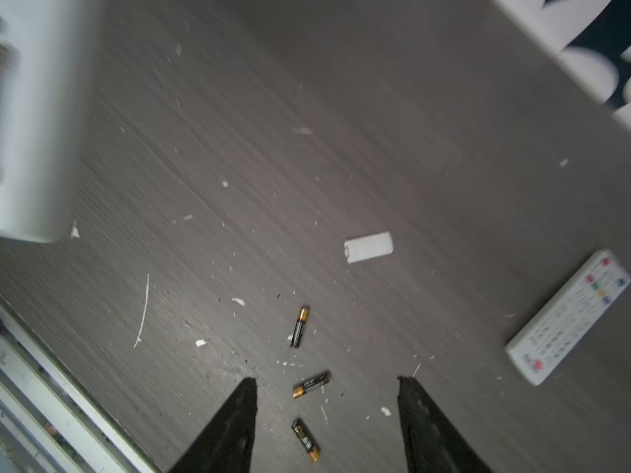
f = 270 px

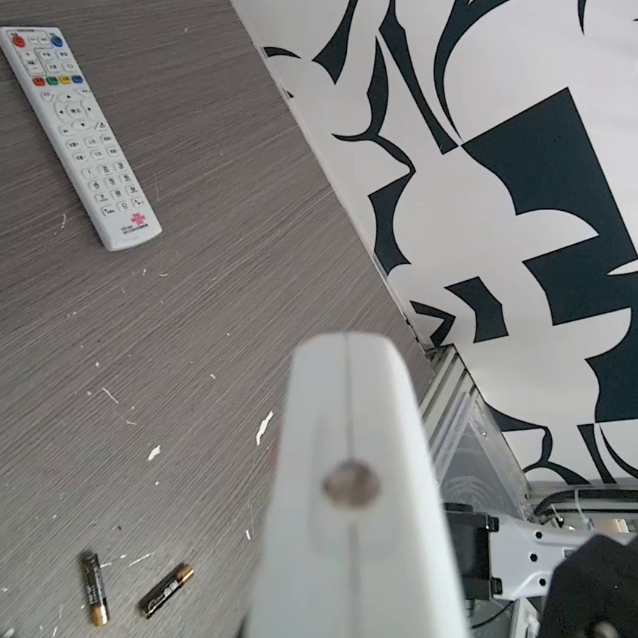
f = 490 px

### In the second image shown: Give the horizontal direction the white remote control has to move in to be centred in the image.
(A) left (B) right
B

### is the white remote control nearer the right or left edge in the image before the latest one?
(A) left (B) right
B

